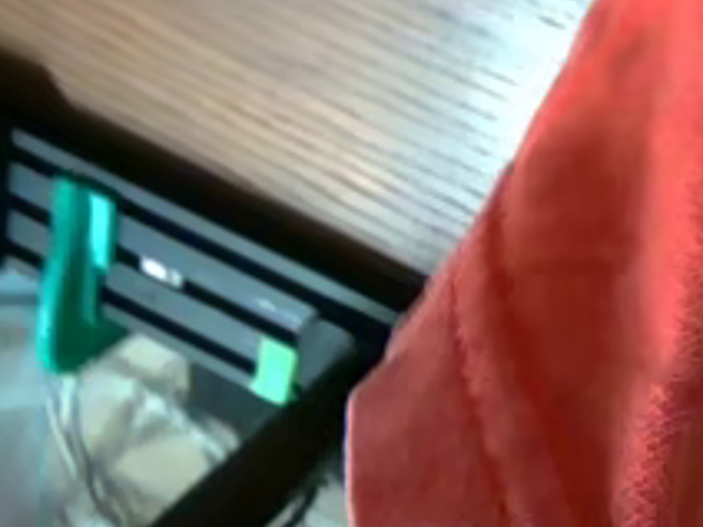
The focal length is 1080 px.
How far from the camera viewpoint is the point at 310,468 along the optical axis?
33.0cm

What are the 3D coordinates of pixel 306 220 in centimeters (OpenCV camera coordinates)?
(-1.3, -1.5, 38.9)

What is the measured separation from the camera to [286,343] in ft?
1.281

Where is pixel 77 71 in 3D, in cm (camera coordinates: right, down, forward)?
(-9.1, -6.6, 41.5)

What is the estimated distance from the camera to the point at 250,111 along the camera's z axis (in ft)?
1.261

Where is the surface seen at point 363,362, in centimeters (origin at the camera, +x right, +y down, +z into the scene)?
(0.6, 3.4, 37.1)

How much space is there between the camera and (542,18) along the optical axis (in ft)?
1.049

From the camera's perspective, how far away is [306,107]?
372mm

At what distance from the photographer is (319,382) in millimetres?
365

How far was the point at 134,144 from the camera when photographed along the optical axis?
0.415 m

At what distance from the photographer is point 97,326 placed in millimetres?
423

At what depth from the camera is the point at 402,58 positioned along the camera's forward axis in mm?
347
